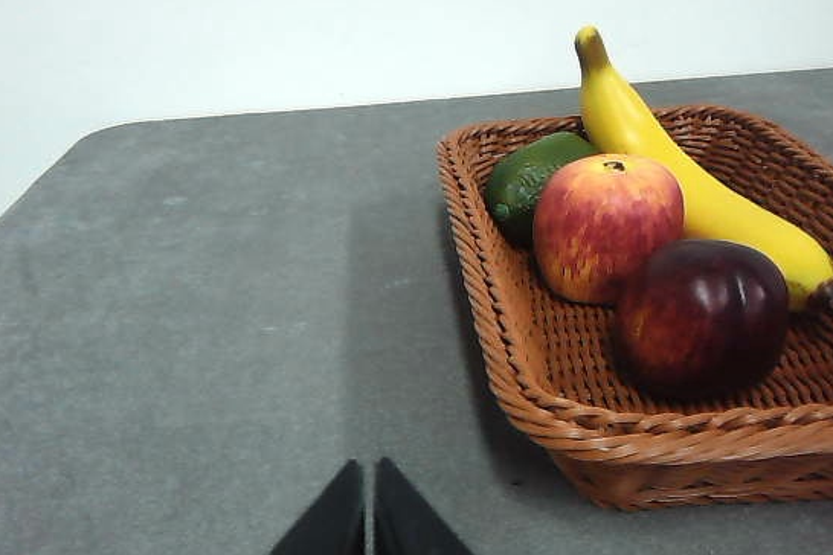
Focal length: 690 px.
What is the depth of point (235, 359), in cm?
35.3
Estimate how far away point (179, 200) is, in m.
0.531
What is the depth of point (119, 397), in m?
0.333
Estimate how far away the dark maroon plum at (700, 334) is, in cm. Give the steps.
Real span ≈ 6.2 cm
Endpoints: (700, 240), (700, 398)
Apparent span = 398 − 240 = 158 px
Depth = focal length × real span ÷ apparent span = 690 × 6.2 ÷ 158 = 27.1 cm
